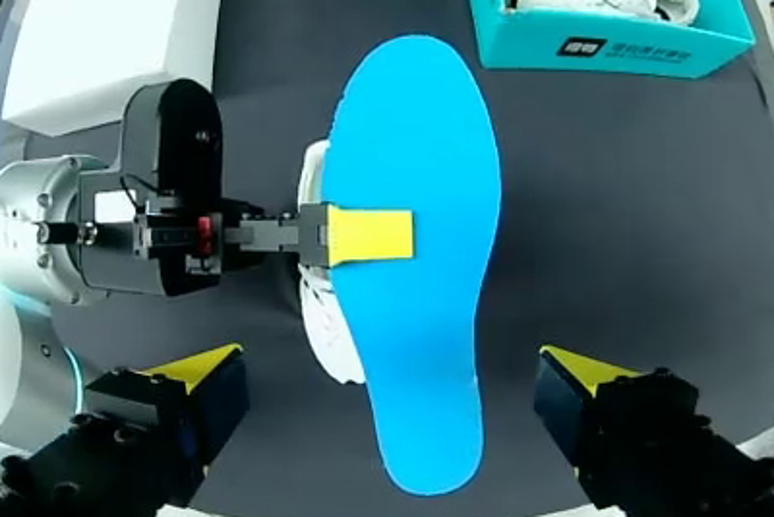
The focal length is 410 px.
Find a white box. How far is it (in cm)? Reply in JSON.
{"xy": [120, 18], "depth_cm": 42.1}
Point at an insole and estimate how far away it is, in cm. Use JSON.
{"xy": [413, 146], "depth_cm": 19.3}
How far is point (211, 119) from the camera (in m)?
0.212
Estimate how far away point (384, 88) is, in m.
0.196
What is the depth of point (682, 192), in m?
0.510
